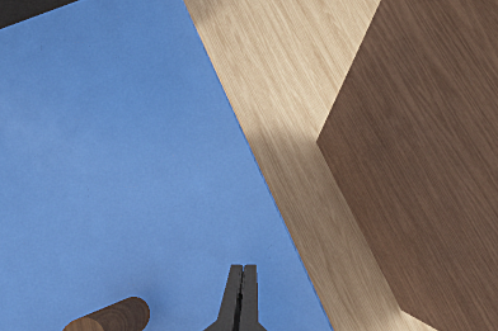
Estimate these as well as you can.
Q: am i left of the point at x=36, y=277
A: no
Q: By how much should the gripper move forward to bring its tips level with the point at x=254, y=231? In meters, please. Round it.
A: Around 0.07 m to go.
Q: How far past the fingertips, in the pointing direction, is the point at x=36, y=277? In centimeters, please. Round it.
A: 4 cm.
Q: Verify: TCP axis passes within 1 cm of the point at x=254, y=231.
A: no
